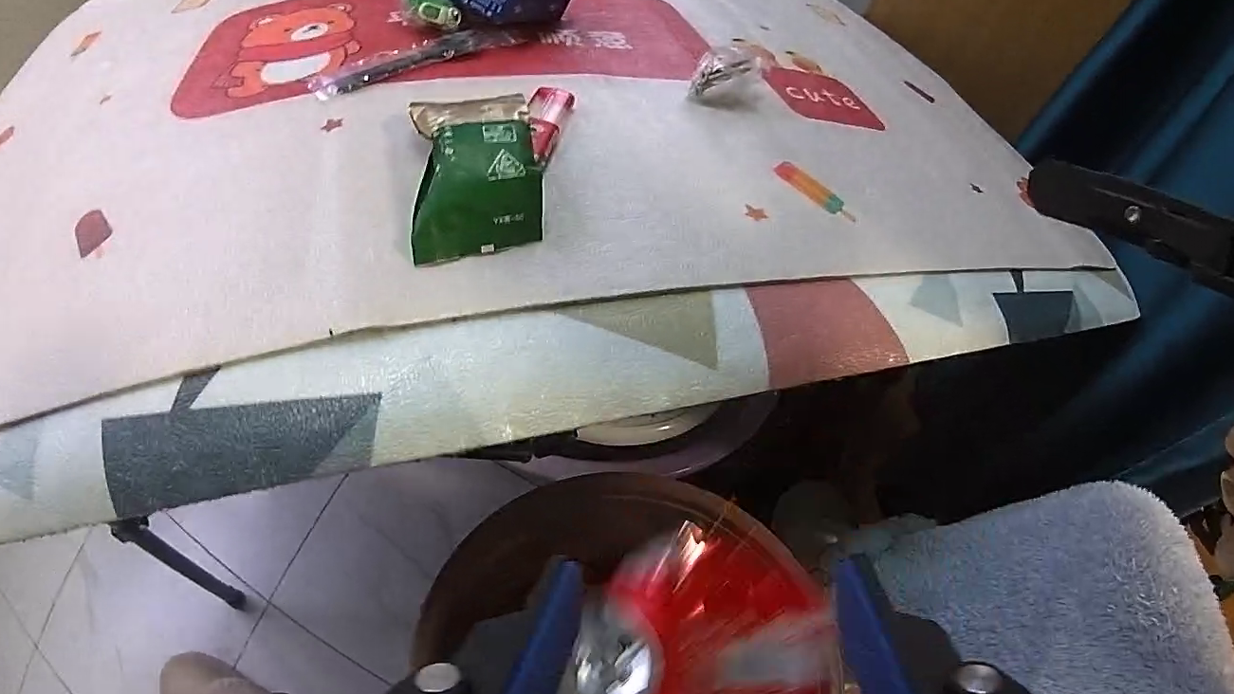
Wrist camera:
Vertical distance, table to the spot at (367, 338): 0 millimeters.
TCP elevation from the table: 47 millimeters.
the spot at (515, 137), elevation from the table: 31 millimeters.
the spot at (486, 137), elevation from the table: 31 millimeters.
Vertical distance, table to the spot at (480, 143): 30 millimeters.
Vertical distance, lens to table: 170 millimeters.
